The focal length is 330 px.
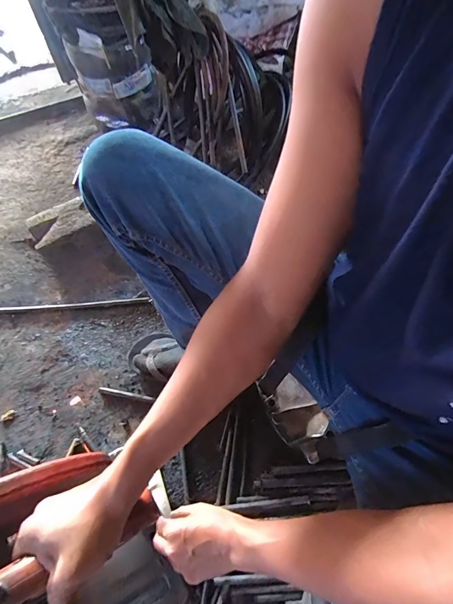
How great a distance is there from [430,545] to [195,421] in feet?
0.681

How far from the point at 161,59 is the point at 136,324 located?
1.842 feet

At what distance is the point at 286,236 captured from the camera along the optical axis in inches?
10.42

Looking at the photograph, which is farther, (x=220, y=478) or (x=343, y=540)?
(x=220, y=478)

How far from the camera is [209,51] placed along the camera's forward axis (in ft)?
2.129

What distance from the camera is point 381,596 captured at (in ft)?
0.821

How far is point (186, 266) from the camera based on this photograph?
398 mm

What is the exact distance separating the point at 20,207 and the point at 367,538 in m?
1.118

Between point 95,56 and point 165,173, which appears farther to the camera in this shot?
point 95,56

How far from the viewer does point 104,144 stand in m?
0.351

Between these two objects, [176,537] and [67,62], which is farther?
[67,62]

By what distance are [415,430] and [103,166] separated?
41.8 cm

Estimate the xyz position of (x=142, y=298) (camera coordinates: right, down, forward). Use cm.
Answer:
(-20.8, -0.9, 80.4)

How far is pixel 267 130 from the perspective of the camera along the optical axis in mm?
871

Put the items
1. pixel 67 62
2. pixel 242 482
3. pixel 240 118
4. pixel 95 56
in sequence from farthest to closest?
pixel 67 62 → pixel 95 56 → pixel 240 118 → pixel 242 482

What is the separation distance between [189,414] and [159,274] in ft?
0.669

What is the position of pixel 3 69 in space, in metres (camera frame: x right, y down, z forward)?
(-1.099, -1.145, 1.607)

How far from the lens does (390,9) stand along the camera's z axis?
158 millimetres

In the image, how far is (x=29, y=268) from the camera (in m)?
0.859

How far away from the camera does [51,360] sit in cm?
73.5

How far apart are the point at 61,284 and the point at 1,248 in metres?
0.241

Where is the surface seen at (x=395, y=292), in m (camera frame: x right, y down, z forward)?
(0.116, -0.006, 0.223)

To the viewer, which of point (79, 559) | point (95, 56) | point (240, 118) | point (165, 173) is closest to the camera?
point (79, 559)
